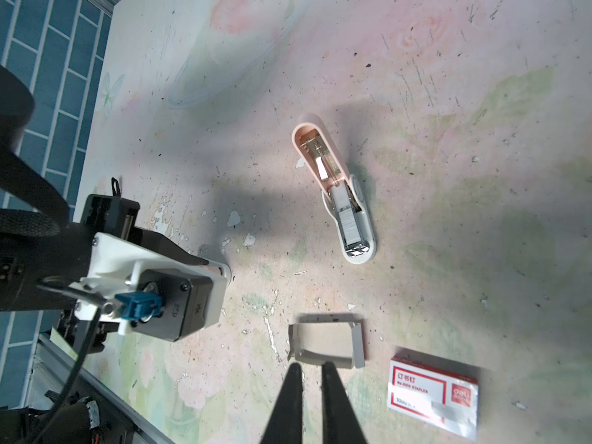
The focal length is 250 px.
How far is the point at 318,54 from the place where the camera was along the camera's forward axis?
0.263m

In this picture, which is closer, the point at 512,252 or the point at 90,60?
the point at 512,252

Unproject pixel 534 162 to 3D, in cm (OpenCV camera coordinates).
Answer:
(15.2, -3.5, 15.3)

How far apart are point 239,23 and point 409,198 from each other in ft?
1.046

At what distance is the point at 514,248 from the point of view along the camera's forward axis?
0.497ft

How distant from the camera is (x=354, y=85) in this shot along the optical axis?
0.234m

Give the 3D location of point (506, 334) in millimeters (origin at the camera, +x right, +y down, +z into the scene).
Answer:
(131, 65, 146)

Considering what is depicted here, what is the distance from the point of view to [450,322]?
0.535 ft

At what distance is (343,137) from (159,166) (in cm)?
30.4

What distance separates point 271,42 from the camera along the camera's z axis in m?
0.306

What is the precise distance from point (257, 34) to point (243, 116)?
0.100 meters

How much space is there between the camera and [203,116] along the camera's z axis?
35.7 cm

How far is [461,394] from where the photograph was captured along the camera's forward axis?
0.143 metres

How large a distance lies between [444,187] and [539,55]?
97 millimetres

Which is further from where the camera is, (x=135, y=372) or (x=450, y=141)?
(x=135, y=372)

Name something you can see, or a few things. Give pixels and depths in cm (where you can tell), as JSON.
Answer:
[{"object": "red-and-white box", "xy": [432, 396], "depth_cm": 15.1}, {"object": "grey tray", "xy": [325, 357]}, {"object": "opened stapler", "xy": [330, 180], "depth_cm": 20.4}]

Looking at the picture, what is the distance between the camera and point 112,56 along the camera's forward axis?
57.5 centimetres
